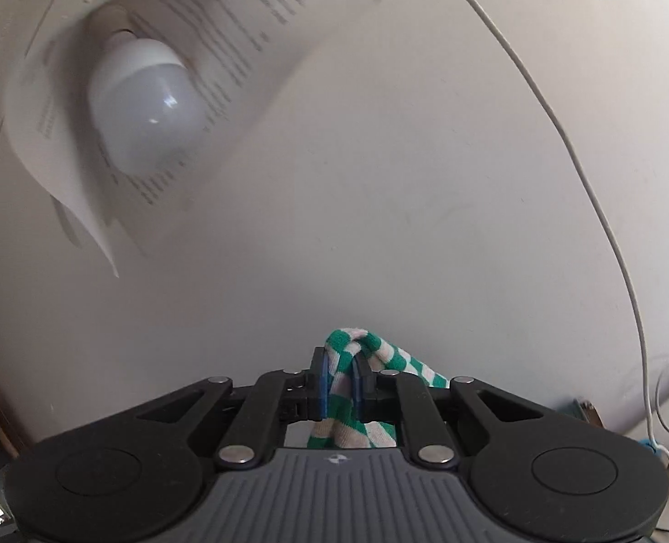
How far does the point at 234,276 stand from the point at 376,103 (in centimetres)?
31.2

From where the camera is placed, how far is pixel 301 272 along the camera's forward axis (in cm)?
46.7

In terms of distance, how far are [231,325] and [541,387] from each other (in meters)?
0.498

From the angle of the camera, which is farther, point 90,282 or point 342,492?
point 90,282

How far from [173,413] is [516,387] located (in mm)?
509

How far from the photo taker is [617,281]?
367mm

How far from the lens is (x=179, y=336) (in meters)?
0.549

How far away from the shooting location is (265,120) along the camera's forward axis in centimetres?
41.3

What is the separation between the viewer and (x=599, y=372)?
40.4 cm

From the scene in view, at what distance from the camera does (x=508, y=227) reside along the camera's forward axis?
0.391 meters

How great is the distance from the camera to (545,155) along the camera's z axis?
353 mm

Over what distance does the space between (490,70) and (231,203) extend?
1.281ft

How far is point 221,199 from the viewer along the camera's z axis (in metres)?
0.459

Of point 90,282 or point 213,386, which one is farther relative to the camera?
point 90,282

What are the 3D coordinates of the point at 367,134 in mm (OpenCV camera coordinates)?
(40, -169, 396)

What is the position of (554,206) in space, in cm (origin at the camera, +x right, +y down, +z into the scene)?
(28.3, -8.4, 36.8)

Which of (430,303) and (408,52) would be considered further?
(430,303)
